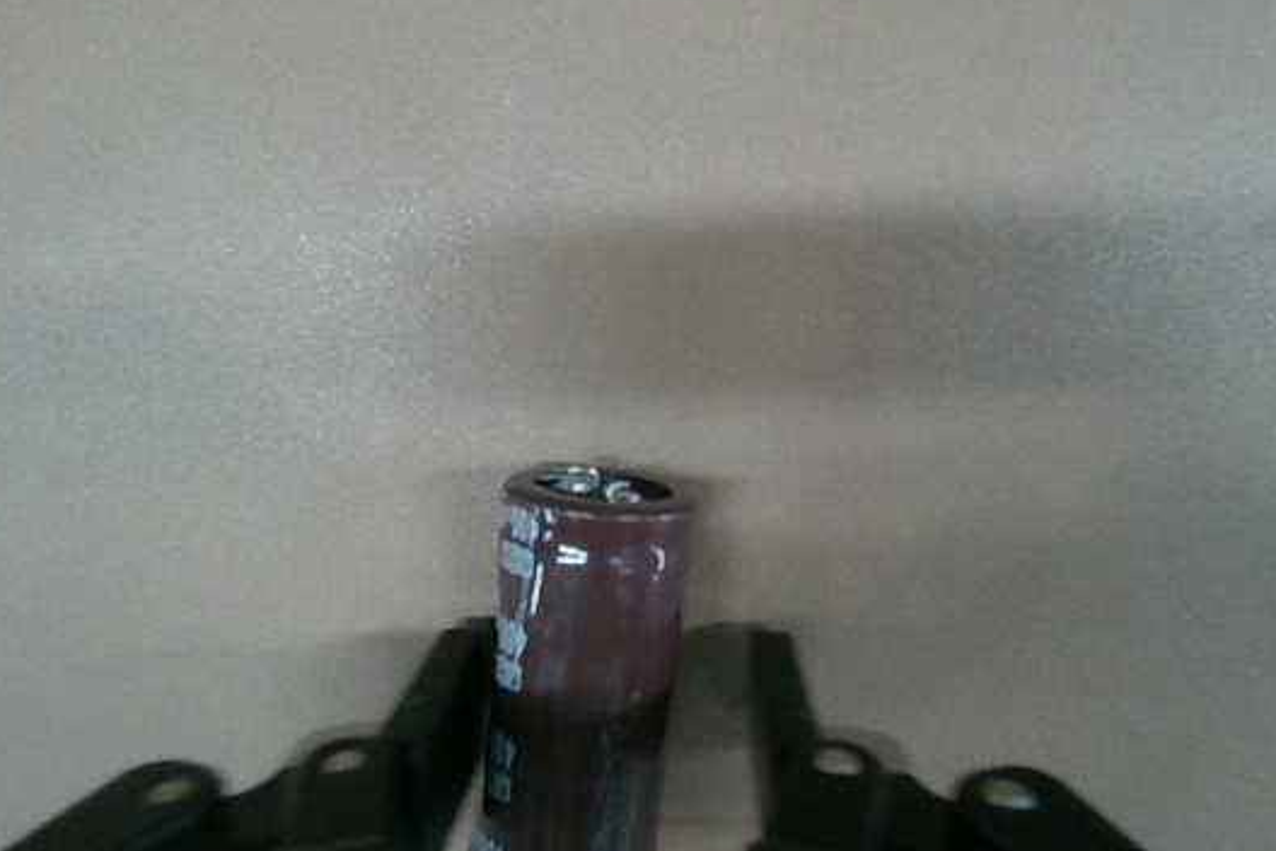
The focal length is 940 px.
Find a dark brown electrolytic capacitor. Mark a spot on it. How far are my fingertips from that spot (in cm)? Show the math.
Where the fingertips would meet: pixel (613, 712), depth ≈ 16.4 cm
Dark brown electrolytic capacitor: pixel (590, 591), depth ≈ 13.0 cm
Ahead = object depth - fingertip depth = 13.0 - 16.4 = -3.4 cm
Right of the fingertips ≈ -0.1 cm
Down from the fingertips ≈ -3.0 cm
Total distance = sqrt(ahead^2 + right^2 + down^2) = sqrt((-3.4)^2 + (-0.1)^2 + (-3.0)^2) = 4.5 cm
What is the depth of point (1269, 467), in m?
0.156
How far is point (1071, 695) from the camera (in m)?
0.159
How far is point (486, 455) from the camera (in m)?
0.158
